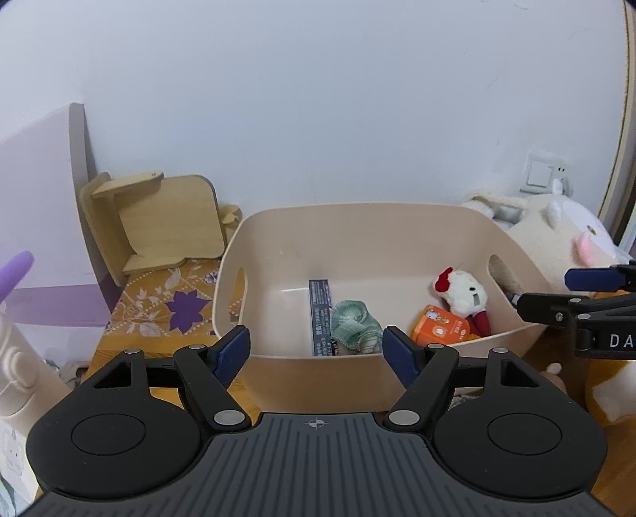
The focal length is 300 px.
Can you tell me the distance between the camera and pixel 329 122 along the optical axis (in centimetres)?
40.3

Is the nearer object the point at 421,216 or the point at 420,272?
the point at 421,216

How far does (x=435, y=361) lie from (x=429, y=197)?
1.499 feet

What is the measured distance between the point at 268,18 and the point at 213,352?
41.4cm

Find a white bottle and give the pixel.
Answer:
[16,378]

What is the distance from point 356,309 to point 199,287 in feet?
0.759

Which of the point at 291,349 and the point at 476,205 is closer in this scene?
the point at 291,349

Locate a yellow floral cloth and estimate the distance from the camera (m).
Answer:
(166, 310), 0.367 m

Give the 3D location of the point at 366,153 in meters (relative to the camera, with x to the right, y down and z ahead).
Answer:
(0.078, -0.165, 0.437)

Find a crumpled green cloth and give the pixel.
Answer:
[351, 325]

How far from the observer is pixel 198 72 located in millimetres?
335

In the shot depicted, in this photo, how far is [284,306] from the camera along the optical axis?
1.208 feet

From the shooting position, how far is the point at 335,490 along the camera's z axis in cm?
4.0

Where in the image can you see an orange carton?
(439, 330)

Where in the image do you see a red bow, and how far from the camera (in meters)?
(445, 281), 0.345 meters

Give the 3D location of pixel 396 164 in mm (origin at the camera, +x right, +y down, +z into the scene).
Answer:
(129, -155, 451)

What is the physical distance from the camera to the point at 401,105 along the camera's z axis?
39.5cm

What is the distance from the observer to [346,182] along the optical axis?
464mm

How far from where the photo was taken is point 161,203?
0.387 metres

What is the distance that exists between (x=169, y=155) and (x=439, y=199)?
18.15 inches

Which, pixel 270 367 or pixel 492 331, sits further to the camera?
pixel 492 331

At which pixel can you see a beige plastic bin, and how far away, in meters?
(358, 230), 0.357 meters

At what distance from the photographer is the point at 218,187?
1.460ft
